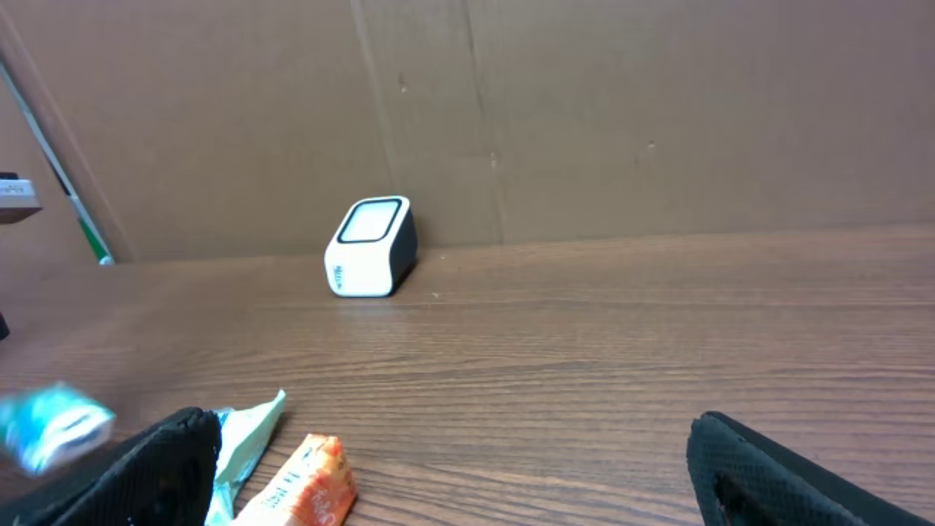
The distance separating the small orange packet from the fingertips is 0.217 meters.
